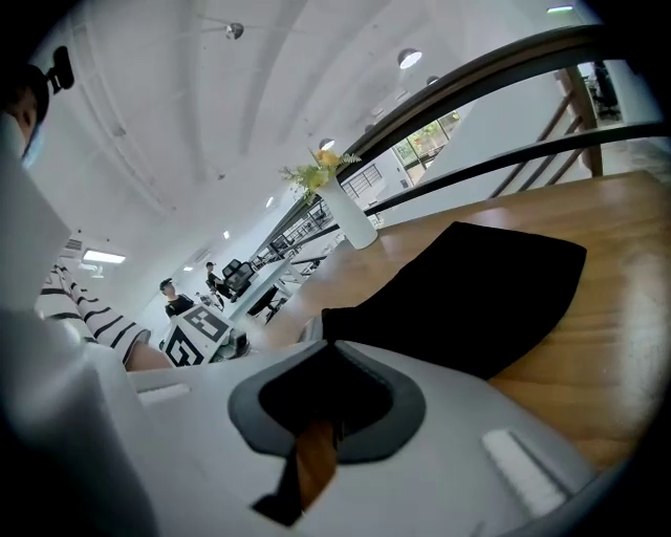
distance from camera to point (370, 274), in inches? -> 14.9 in.
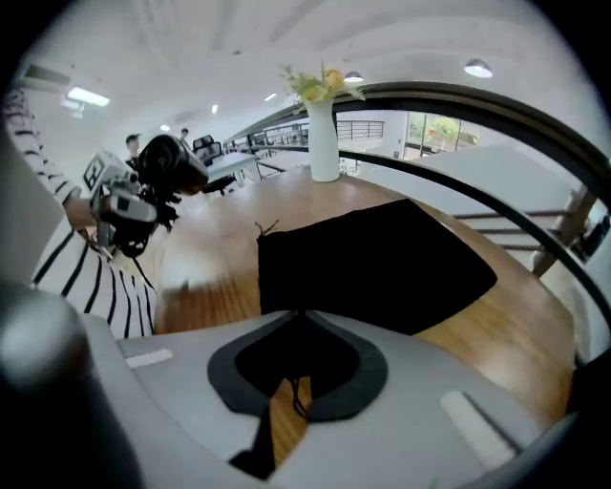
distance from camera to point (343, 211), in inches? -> 12.1 in.
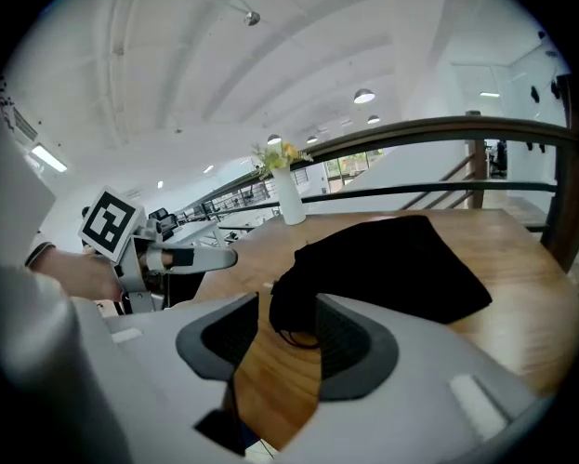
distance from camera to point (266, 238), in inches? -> 21.6 in.
